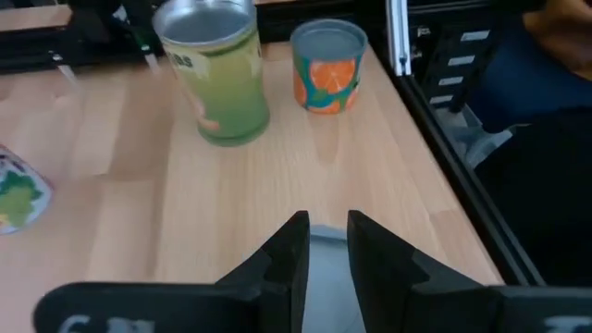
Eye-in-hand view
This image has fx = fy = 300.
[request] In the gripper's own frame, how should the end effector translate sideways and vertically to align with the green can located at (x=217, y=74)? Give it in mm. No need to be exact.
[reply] left by 65 and up by 47
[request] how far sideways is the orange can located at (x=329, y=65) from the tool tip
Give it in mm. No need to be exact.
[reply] right by 14
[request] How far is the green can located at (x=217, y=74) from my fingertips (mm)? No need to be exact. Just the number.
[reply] 139
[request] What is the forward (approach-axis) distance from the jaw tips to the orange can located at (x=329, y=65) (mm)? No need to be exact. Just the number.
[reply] 156
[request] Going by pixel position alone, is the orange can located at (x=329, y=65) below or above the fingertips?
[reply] above
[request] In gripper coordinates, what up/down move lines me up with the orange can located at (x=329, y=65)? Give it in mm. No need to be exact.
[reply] up by 52
